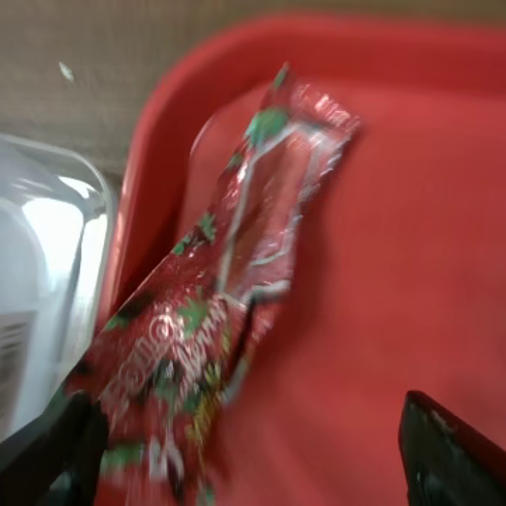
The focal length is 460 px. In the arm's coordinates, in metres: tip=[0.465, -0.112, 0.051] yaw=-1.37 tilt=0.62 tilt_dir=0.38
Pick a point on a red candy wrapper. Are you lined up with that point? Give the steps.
Red candy wrapper: at (225, 283)
Going straight down, the gripper lands at: (269, 383)
Offset right in the picture ~ -0.012 m
Offset up in the picture ~ 0.031 m
Picture right, in the arm's axes = (cos(yaw), sin(yaw)) = (cos(-1.37), sin(-1.37)) = (0.199, -0.980)
Picture up, in the arm's axes = (-sin(yaw), cos(yaw)) = (0.980, 0.199)
Move = offset right * picture right + offset up * picture up = -0.012 * (0.199, -0.980) + 0.031 * (0.980, 0.199) = (0.028, 0.018) m
New position = tip + move = (0.465, -0.112) + (0.028, 0.018) = (0.493, -0.094) m
Distance to move = sqrt(0.028**2 + 0.018**2) = 0.033 m
Lined up (within 0.02 m)? 0.033 >= 0.02, so no
